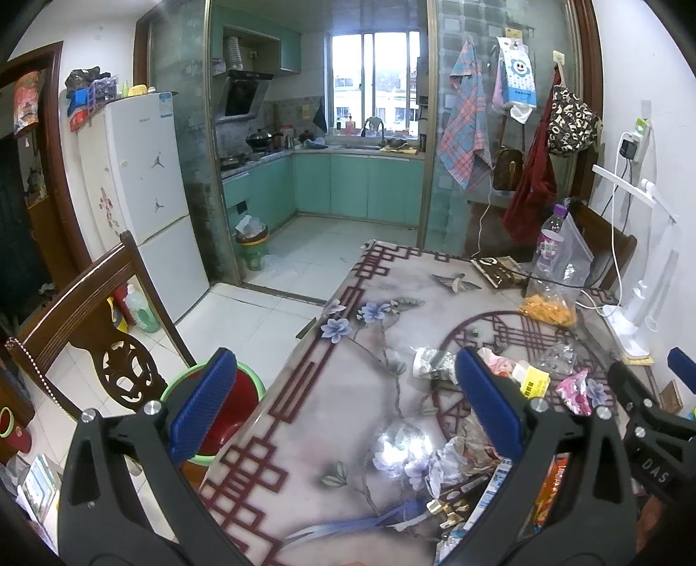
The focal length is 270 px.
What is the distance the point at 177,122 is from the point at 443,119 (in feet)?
5.296

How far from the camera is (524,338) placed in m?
0.474

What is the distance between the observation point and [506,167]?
903 mm

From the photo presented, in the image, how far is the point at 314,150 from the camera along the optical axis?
2638 mm

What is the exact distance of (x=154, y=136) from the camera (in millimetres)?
1087

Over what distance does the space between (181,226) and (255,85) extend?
1736 millimetres

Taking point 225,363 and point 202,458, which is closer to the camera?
point 225,363

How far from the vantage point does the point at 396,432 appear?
13.28 inches

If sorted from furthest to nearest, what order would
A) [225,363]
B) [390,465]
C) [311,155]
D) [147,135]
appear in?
[311,155] → [147,135] → [390,465] → [225,363]

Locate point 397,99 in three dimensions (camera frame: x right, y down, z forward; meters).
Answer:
(0.592, -2.017, 2.596)

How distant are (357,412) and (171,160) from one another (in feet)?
5.513

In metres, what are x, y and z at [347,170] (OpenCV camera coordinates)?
(0.006, -1.049, 2.618)

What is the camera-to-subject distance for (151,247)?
127.8 cm

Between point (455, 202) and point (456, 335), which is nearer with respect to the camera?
point (456, 335)

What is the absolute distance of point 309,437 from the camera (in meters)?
0.332

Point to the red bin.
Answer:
(229, 412)

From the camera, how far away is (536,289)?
51.6 cm

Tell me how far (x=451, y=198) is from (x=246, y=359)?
1.337 m
